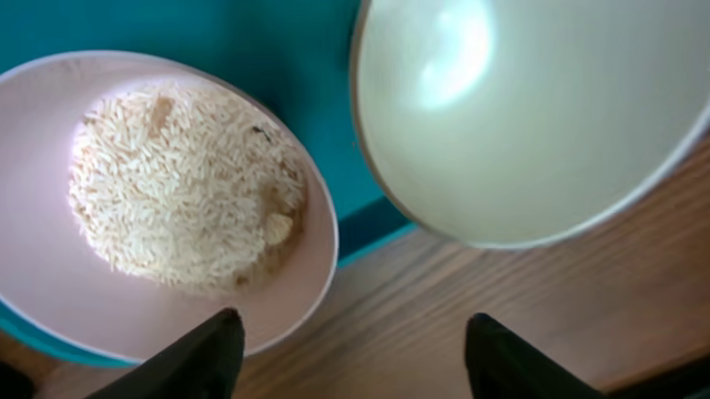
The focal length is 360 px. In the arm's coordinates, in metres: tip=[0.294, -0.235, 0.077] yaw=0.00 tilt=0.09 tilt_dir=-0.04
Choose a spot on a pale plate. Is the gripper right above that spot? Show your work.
Pale plate: at (302, 276)
Where the gripper would land: (344, 246)
Error right in the image ≈ -0.017 m
Error up in the image ≈ -0.021 m
Image right, in the arm's axes = (cos(yaw), sin(yaw)) = (cos(0.00), sin(0.00)) = (1.000, 0.000)
Image up, in the arm's axes = (-sin(yaw), cos(yaw)) = (0.000, 1.000)
Move = error right × image right + error up × image up = -0.017 × (1.000, 0.000) + (-0.021) × (0.000, 1.000) = (-0.017, -0.021) m
Target = tip + move = (0.294, -0.235) + (-0.017, -0.021) = (0.277, -0.256) m
Distance to move = √((-0.017)² + (-0.021)²) = 0.027 m
Lined up (within 0.02 m)? 0.027 ≥ 0.02, so no
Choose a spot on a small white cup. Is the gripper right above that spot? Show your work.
Small white cup: at (533, 122)
Where the gripper would land: (344, 246)
Error right in the image ≈ 0.055 m
Error up in the image ≈ 0.046 m
Image right, in the arm's axes = (cos(yaw), sin(yaw)) = (cos(0.00), sin(0.00)) = (1.000, 0.000)
Image up, in the arm's axes = (-sin(yaw), cos(yaw)) = (0.000, 1.000)
Move = error right × image right + error up × image up = 0.055 × (1.000, 0.000) + 0.046 × (0.000, 1.000) = (0.055, 0.046) m
Target = tip + move = (0.294, -0.235) + (0.055, 0.046) = (0.349, -0.189) m
Distance to move = √(0.055² + 0.046²) = 0.072 m
Lined up (within 0.02 m)? 0.072 ≥ 0.02, so no
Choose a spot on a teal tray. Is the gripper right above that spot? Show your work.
Teal tray: at (287, 55)
Where the gripper would land: (344, 246)
Error right in the image ≈ -0.020 m
Error up in the image ≈ 0.061 m
Image right, in the arm's axes = (cos(yaw), sin(yaw)) = (cos(0.00), sin(0.00)) = (1.000, 0.000)
Image up, in the arm's axes = (-sin(yaw), cos(yaw)) = (0.000, 1.000)
Move = error right × image right + error up × image up = -0.020 × (1.000, 0.000) + 0.061 × (0.000, 1.000) = (-0.020, 0.061) m
Target = tip + move = (0.294, -0.235) + (-0.020, 0.061) = (0.274, -0.174) m
Distance to move = √((-0.020)² + 0.061²) = 0.064 m
Lined up (within 0.02 m)? 0.064 ≥ 0.02, so no
